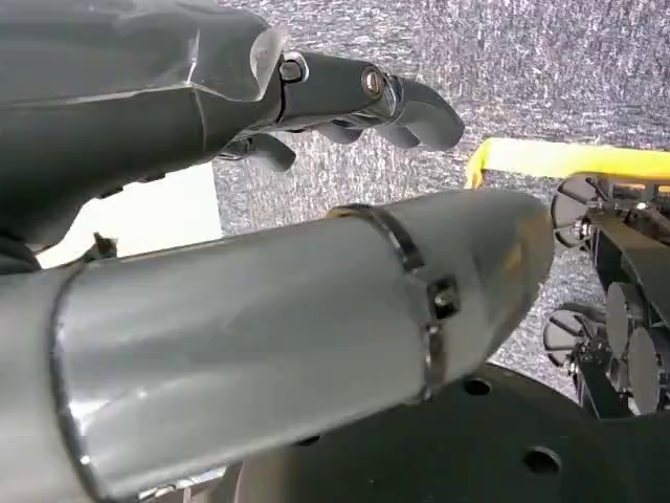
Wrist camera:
- distant one of the spot at pixel 469,60, the spot at pixel 546,483: spot at pixel 469,60
- the spot at pixel 539,335 z distance from camera (inches): 25.0
- depth order the spot at pixel 375,47 vs the spot at pixel 593,291 - farther: spot at pixel 375,47
- farther object (the spot at pixel 528,63 | the spot at pixel 353,162): spot at pixel 353,162
- straight-line distance the spot at pixel 546,483 to the spot at pixel 539,335 (inches): 22.9
- distance from the spot at pixel 593,291 to the spot at pixel 375,47 (inches): 17.8
